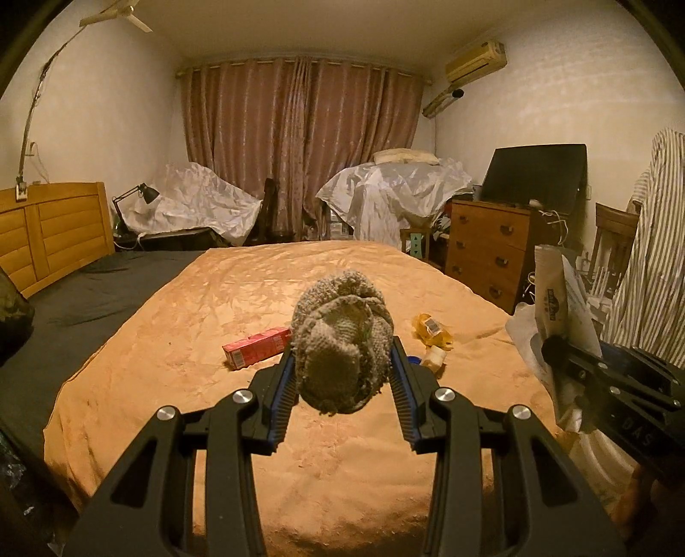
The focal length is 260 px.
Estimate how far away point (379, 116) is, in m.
2.398
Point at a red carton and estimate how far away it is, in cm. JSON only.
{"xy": [257, 352], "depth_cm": 43.9}
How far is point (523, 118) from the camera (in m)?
1.296
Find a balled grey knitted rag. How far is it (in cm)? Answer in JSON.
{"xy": [343, 343], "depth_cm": 8.5}
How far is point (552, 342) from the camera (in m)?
0.117
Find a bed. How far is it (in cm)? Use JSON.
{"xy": [343, 463], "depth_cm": 25.5}
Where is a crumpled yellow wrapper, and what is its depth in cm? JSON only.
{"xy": [431, 329], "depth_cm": 49.5}
